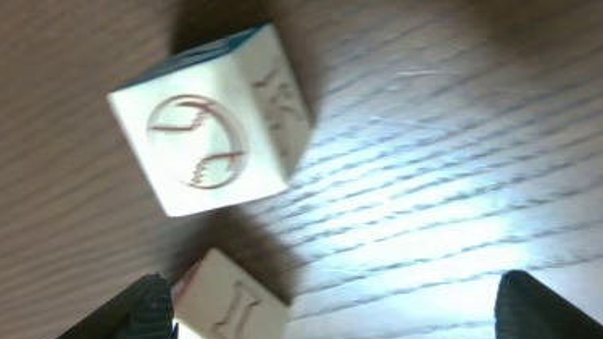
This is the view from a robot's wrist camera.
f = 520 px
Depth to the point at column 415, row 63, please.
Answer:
11.9 centimeters
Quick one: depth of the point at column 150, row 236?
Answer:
16.1 centimeters
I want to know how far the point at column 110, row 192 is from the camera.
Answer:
15.7 centimeters
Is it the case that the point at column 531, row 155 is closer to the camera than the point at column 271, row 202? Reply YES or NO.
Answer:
YES
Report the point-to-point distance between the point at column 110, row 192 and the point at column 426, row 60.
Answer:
9.8 centimeters
